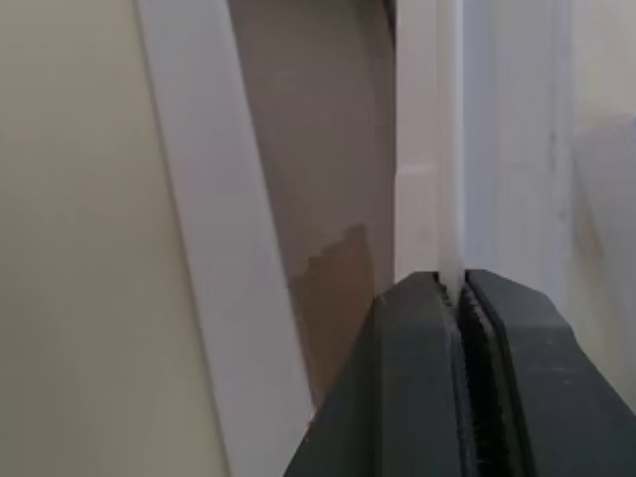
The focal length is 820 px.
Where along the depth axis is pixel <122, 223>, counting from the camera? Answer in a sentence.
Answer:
In camera coordinates, pixel <122, 223> has a depth of 14.1 centimeters.
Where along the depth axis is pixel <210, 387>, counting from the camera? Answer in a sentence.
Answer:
In camera coordinates, pixel <210, 387> has a depth of 14.5 centimeters.
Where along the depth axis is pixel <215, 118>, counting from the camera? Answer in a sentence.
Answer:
In camera coordinates, pixel <215, 118> has a depth of 14.8 centimeters.
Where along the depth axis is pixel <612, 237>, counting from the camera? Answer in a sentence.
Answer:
In camera coordinates, pixel <612, 237> has a depth of 32.4 centimeters.
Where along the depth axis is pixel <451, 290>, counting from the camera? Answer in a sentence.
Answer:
In camera coordinates, pixel <451, 290> has a depth of 9.3 centimeters.
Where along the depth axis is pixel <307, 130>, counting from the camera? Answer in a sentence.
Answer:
In camera coordinates, pixel <307, 130> has a depth of 18.3 centimeters.
